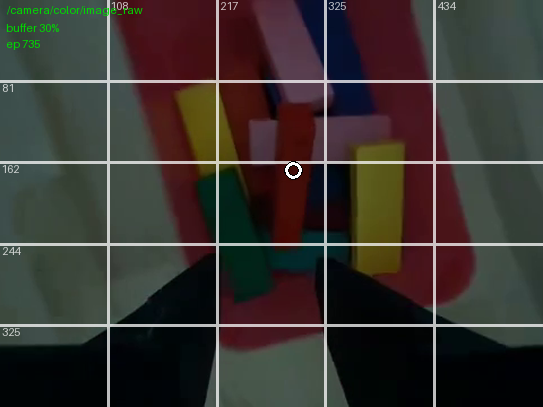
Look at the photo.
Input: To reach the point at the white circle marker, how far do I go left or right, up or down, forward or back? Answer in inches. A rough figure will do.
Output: Shift 1 inch to the right, 0 inches up and 3 inches forward.
